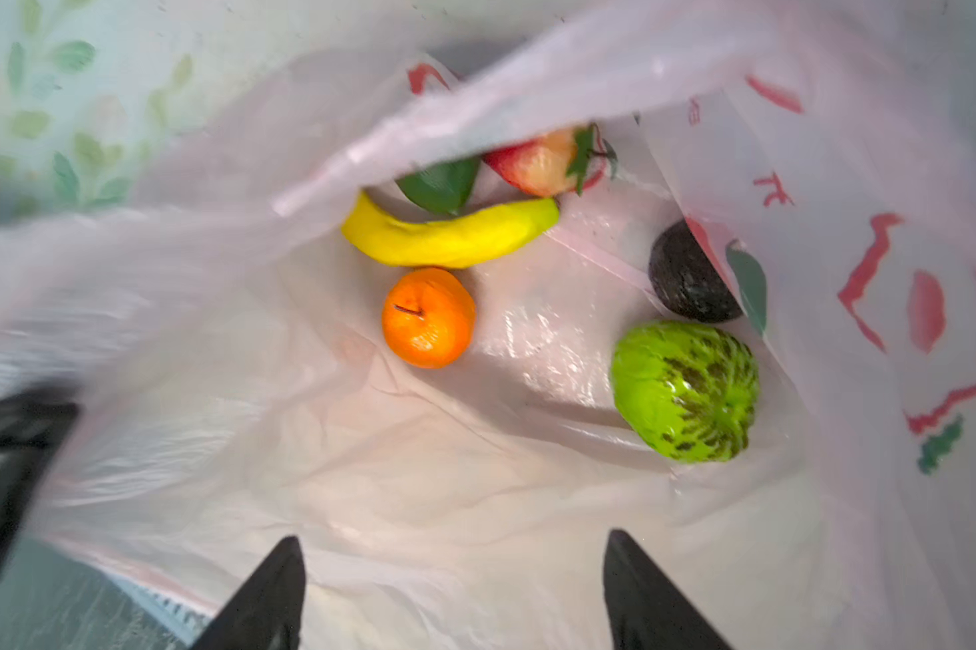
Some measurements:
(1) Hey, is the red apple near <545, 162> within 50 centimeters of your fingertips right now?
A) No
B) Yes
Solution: B
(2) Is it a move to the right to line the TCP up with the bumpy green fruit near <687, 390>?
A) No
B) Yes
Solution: B
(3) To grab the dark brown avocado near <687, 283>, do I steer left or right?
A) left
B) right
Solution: B
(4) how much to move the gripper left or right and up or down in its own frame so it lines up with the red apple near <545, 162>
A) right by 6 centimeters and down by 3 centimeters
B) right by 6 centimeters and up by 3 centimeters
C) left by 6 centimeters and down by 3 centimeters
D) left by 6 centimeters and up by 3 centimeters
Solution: B
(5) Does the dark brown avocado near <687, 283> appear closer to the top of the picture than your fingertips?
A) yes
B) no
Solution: A
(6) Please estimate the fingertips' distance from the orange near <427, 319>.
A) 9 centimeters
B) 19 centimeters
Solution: B
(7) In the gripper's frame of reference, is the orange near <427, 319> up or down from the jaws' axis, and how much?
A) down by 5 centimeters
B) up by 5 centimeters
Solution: A
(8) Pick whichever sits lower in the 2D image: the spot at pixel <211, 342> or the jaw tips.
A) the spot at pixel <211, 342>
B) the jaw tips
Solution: B
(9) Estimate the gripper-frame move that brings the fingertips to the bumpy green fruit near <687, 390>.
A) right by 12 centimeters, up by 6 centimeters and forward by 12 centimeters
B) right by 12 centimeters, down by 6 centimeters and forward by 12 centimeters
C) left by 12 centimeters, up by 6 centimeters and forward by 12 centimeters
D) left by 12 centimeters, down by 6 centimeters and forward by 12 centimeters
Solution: B
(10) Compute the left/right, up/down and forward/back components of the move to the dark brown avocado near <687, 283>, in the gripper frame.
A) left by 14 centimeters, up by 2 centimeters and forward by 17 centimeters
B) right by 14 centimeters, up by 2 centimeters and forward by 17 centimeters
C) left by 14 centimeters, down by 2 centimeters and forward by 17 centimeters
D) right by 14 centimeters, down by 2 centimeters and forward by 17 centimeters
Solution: D
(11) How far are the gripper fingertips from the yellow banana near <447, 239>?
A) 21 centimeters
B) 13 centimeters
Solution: A
